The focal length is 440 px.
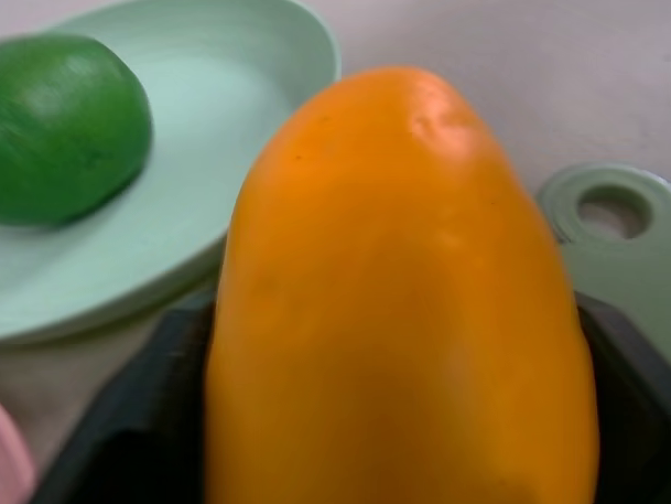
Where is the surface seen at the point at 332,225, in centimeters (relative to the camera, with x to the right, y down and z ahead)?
(0.0, -0.4, 6.1)

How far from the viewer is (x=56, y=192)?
145 millimetres

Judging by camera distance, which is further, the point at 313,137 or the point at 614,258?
the point at 614,258

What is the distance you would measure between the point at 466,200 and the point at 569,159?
10.0 cm

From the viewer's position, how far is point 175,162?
0.171m

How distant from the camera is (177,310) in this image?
75mm

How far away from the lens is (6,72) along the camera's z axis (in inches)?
5.28

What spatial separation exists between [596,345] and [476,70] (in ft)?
0.480

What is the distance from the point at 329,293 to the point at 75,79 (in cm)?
13.1

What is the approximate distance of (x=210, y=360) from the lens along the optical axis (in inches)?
2.59

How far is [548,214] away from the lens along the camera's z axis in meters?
0.125

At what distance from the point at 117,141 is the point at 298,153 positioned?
0.362ft

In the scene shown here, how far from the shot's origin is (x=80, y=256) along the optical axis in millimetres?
147

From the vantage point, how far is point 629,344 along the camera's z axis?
0.065 meters

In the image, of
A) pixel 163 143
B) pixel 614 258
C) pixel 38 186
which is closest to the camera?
pixel 614 258

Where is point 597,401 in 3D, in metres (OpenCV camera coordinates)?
(0.041, 0.024, 0.066)

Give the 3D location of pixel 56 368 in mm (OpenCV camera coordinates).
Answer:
(-81, 34, 125)

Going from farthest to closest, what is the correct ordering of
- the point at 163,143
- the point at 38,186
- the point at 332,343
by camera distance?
the point at 163,143, the point at 38,186, the point at 332,343

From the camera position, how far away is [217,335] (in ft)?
0.218

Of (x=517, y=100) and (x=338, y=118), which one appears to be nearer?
(x=338, y=118)

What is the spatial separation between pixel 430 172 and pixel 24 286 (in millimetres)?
143

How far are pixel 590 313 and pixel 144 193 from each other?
149 mm

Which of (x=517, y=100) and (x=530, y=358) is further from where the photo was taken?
(x=517, y=100)
